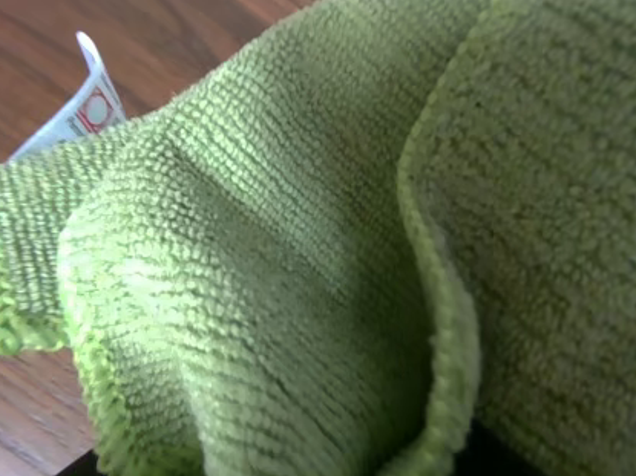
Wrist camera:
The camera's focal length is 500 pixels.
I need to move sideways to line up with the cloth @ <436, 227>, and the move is 0.02 m right.
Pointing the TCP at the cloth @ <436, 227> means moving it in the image up.
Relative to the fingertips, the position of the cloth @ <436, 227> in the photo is higher.
